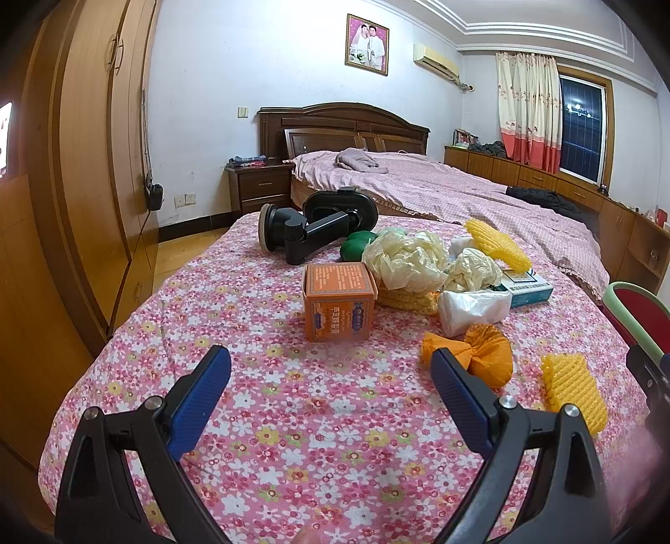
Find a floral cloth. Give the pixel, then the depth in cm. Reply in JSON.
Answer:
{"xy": [259, 376], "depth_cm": 15.8}

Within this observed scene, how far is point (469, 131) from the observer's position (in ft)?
9.722

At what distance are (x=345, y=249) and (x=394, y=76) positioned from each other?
9.715 feet

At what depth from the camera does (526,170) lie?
7.186 ft

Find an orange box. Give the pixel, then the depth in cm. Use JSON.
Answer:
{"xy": [338, 301], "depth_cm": 17.3}

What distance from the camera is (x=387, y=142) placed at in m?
2.401

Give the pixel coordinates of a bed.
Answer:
[439,188]

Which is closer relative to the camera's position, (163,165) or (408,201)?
(408,201)

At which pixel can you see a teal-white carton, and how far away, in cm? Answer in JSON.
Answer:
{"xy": [526, 286], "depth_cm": 22.7}

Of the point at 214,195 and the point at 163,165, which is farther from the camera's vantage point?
the point at 214,195

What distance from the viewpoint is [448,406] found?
0.085 m

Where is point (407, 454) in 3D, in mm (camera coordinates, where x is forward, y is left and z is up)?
(111, -41, -96)

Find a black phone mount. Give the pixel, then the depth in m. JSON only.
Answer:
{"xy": [312, 225], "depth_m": 0.300}

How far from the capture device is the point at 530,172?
215.1 cm

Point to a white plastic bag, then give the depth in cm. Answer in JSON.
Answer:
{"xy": [473, 309], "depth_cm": 18.6}

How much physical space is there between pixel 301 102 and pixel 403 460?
2405 mm

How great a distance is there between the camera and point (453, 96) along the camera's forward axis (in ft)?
8.936

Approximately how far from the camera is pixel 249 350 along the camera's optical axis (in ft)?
0.587

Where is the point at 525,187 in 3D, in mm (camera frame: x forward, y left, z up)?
(2259, -2274, 1052)

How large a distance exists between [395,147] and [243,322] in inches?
109.80

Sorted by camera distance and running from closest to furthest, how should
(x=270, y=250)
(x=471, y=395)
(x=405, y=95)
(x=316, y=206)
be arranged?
(x=471, y=395) → (x=270, y=250) → (x=316, y=206) → (x=405, y=95)

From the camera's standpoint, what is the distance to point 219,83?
1.430 meters

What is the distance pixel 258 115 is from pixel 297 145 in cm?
43.5
